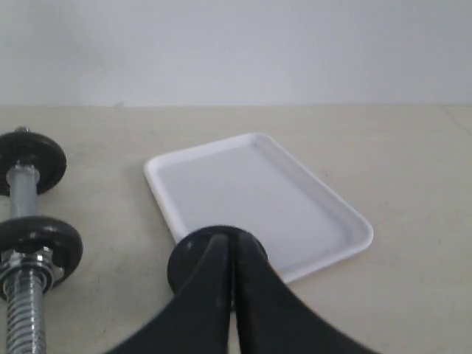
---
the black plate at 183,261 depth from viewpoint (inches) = 13
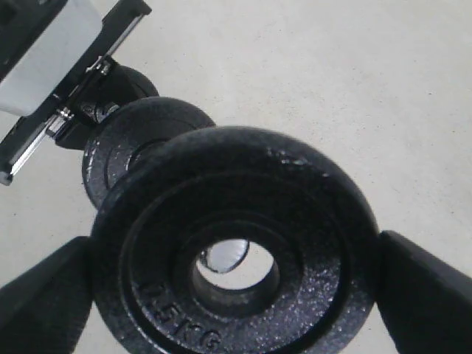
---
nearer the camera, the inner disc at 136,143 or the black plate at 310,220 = black plate
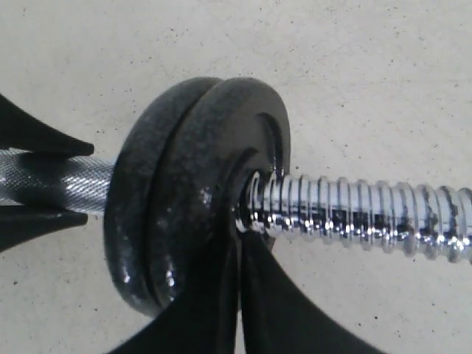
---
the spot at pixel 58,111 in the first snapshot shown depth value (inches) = 27
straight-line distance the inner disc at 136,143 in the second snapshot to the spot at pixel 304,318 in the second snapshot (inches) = 5
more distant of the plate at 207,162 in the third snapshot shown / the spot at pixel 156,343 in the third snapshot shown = plate at 207,162 in the third snapshot shown
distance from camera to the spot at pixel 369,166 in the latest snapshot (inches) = 7
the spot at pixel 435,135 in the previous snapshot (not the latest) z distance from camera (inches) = 15
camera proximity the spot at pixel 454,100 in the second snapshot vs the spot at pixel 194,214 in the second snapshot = spot at pixel 194,214 in the second snapshot
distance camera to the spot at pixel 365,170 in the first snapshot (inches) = 20
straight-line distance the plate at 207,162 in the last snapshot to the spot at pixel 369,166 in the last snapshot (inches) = 4
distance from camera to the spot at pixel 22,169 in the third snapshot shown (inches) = 5
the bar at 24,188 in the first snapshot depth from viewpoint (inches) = 15
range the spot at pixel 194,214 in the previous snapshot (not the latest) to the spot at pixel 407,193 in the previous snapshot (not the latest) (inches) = 12
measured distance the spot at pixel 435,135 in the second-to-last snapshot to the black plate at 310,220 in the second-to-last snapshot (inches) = 13
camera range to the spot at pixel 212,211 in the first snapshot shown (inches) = 17
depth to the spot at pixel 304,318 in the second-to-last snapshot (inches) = 3
